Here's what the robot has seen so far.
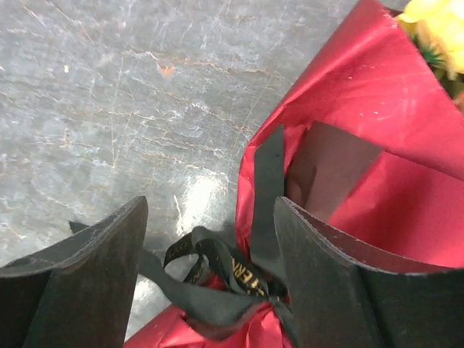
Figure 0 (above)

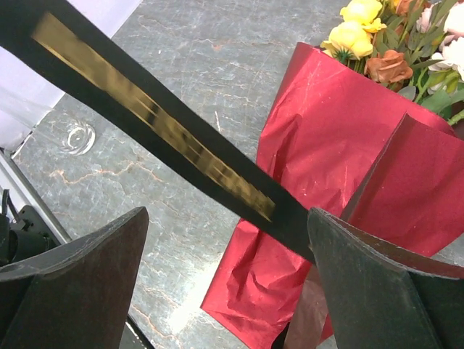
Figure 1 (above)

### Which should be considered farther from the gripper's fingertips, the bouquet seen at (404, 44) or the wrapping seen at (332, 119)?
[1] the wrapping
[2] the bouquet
2

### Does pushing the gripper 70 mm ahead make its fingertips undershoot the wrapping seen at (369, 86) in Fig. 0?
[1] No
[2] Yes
2

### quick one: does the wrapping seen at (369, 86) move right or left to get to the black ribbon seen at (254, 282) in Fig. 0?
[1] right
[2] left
2

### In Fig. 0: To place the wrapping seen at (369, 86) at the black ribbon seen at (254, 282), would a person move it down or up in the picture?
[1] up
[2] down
2

